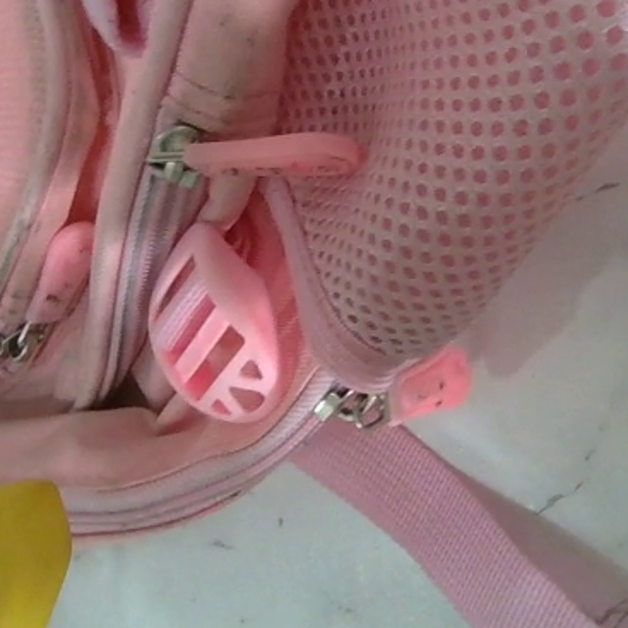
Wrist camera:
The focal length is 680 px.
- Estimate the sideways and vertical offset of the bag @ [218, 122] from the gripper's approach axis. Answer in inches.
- Shift 1.3 inches left and 1.7 inches up.
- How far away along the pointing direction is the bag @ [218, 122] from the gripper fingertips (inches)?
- 2.0 inches forward.
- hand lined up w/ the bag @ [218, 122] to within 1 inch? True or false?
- false
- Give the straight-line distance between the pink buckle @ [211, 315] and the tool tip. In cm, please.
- Distance is 5.3 centimetres.
